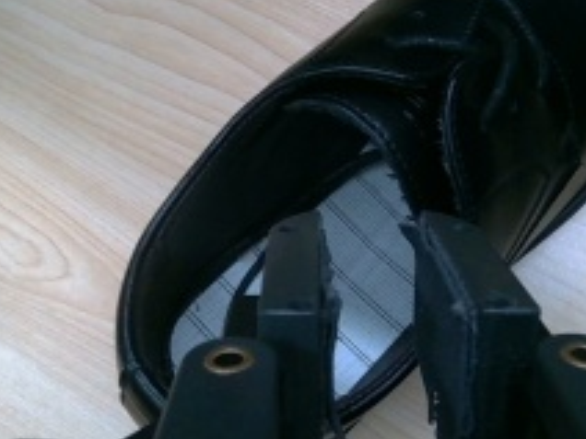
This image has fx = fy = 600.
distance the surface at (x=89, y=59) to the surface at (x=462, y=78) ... 0.188 m
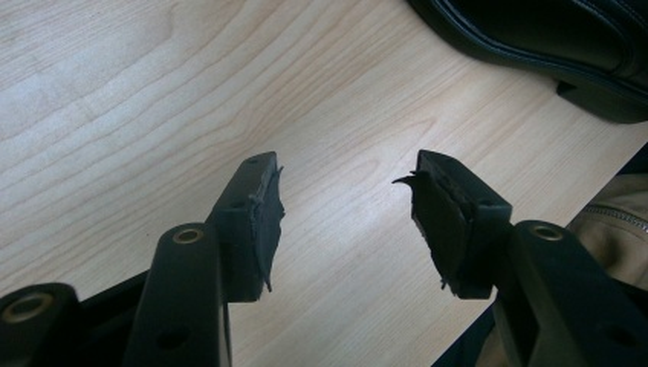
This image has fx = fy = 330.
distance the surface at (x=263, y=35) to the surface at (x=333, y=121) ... 0.062 m
